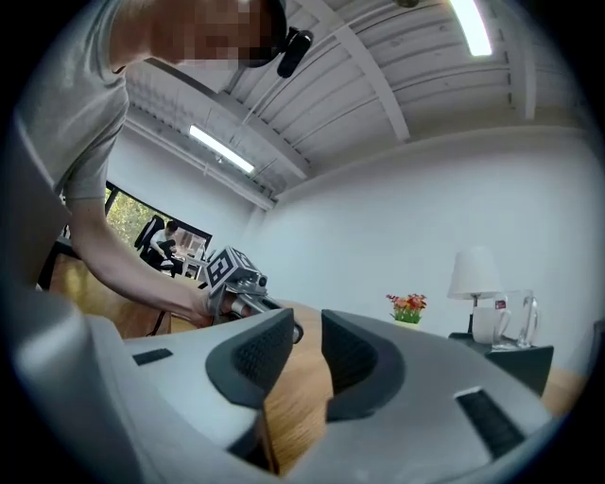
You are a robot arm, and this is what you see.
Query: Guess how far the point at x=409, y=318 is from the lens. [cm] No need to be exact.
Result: About 43 cm from the camera.
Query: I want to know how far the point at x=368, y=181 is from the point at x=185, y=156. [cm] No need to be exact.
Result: Roughly 306 cm in a straight line.
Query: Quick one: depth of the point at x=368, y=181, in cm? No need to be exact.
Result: Depth: 151 cm.
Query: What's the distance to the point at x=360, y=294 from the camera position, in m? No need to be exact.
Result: 1.16 m, roughly.
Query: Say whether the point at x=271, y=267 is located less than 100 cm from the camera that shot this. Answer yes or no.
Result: no
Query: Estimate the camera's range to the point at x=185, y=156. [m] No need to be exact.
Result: The camera is 1.92 m from the point at x=185, y=156.
